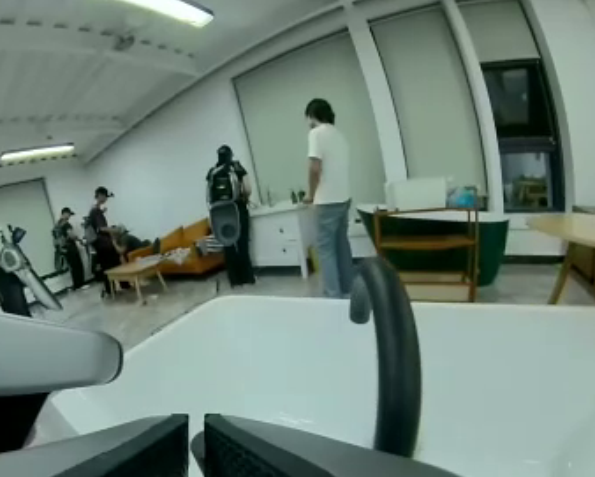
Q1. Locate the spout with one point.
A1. (398, 352)

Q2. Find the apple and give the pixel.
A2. I'd need a view that shows the apple, and this one doesn't.

